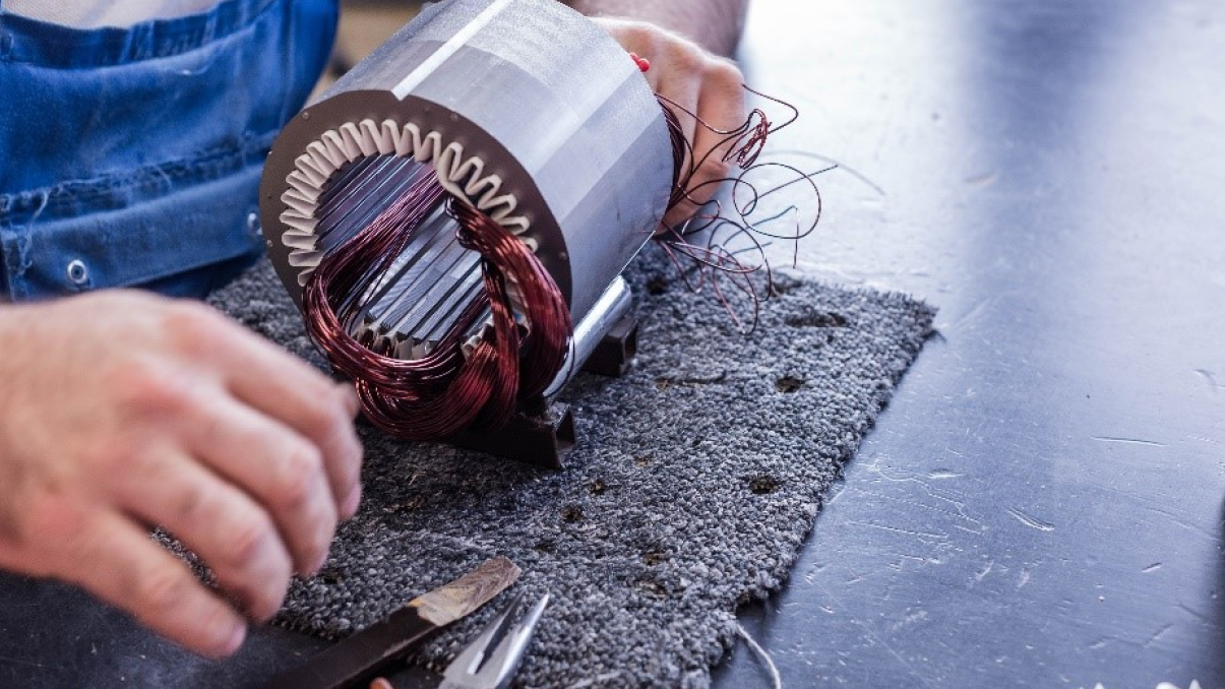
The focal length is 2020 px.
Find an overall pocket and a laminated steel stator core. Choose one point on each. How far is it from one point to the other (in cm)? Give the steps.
Overall pocket: pixel (137, 228), depth ~ 114.2 cm
Laminated steel stator core: pixel (480, 140), depth ~ 85.4 cm
Offset in the image plane ~ 20.5 cm
Depth offset = 114.2 - 85.4 = 28.8 cm
Total distance = sqrt(offset in the image plane**2 + depth offset**2) = sqrt(20.5**2 + 28.8**2) = 35.4 cm
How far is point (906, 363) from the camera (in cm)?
97.8
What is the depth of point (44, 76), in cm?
106.7
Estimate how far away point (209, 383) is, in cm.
75.3
